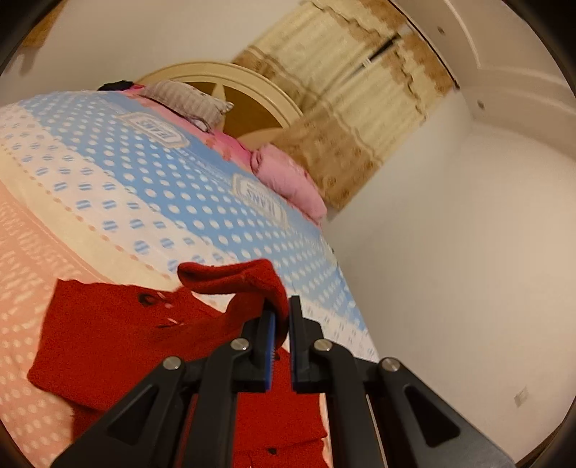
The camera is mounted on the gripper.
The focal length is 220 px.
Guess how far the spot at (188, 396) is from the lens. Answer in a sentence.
Measured from the camera, the spot at (188, 396) is 2.3 inches away.
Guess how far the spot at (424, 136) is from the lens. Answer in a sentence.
Measured from the camera, the spot at (424, 136) is 63.9 inches away.
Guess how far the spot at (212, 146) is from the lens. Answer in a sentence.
Measured from the camera, the spot at (212, 146) is 40.5 inches away.
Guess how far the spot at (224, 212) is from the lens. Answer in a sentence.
Measured from the camera, the spot at (224, 212) is 24.6 inches away.
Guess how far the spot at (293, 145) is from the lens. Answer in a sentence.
Measured from the camera, the spot at (293, 145) is 60.9 inches away.
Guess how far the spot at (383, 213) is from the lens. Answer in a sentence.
Measured from the camera, the spot at (383, 213) is 79.9 inches away.
